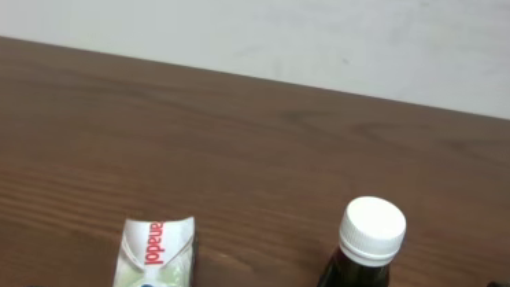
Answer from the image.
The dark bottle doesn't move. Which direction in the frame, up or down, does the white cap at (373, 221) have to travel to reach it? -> down
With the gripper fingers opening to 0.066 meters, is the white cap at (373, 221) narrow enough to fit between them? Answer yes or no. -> Yes
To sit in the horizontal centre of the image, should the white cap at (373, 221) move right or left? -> left
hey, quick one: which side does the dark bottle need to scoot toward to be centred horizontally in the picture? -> left
